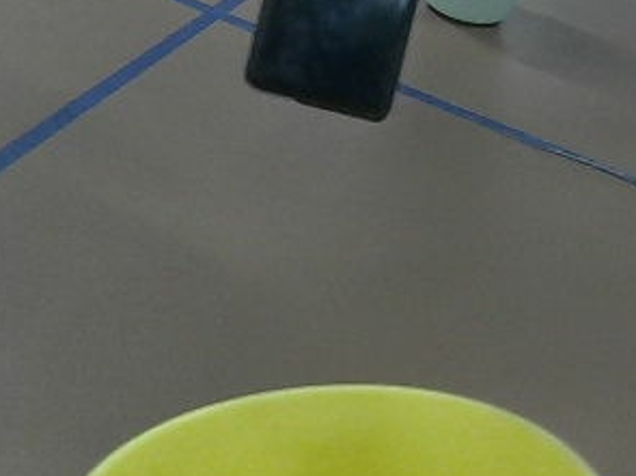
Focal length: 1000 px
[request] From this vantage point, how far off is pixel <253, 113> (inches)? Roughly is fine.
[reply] 19 in
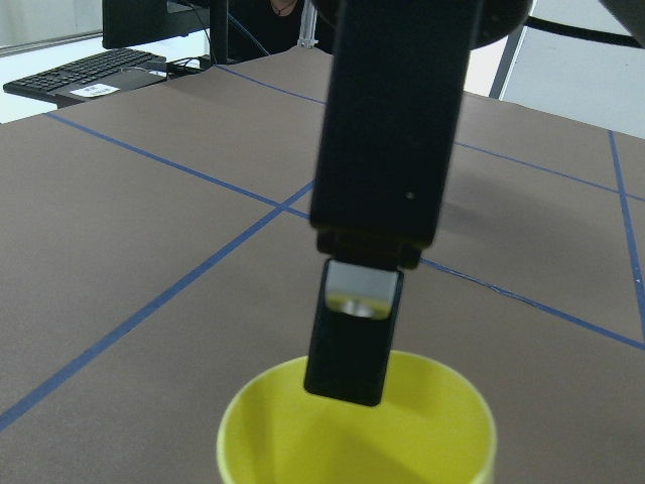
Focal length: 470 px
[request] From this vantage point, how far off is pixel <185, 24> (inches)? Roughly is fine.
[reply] 41 in
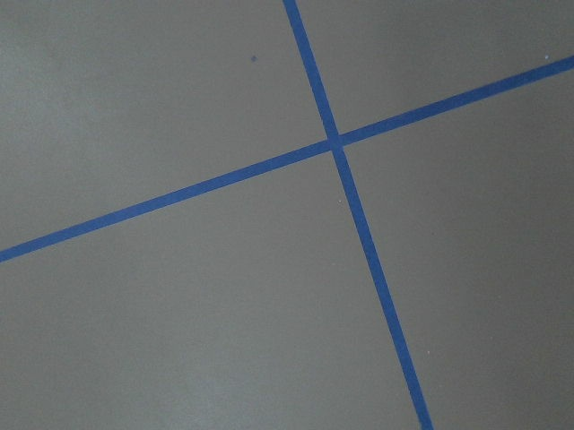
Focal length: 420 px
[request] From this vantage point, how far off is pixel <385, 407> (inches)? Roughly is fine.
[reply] 14 in
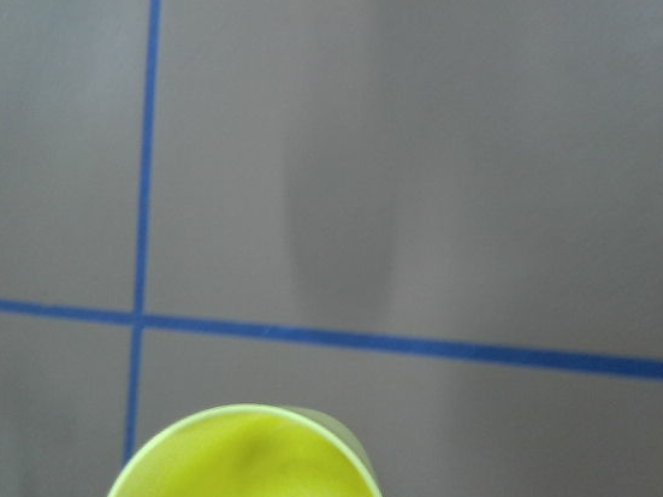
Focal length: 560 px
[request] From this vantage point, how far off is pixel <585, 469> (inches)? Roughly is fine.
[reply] 11 in
